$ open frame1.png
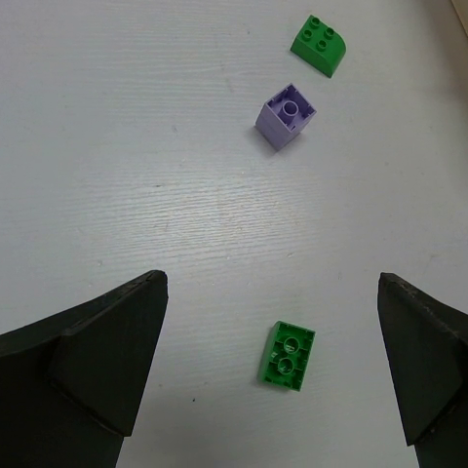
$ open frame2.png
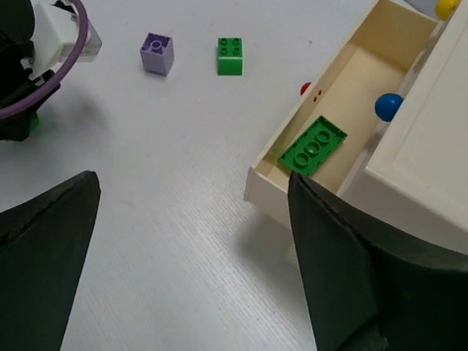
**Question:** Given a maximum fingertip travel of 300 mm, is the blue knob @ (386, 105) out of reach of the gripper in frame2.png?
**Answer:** No.

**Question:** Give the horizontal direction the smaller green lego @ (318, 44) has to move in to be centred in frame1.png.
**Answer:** Left.

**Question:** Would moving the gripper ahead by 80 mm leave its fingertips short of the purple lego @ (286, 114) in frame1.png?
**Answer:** Yes.

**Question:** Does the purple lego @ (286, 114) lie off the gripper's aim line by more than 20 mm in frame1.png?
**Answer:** Yes.

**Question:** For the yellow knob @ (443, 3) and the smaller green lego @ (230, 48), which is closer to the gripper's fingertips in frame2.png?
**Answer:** The yellow knob.

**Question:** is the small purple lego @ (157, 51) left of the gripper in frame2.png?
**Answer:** Yes.

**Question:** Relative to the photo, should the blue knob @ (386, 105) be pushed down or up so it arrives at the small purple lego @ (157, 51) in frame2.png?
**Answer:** Up.

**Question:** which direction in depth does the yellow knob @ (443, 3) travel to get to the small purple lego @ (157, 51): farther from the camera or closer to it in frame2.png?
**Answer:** Farther.

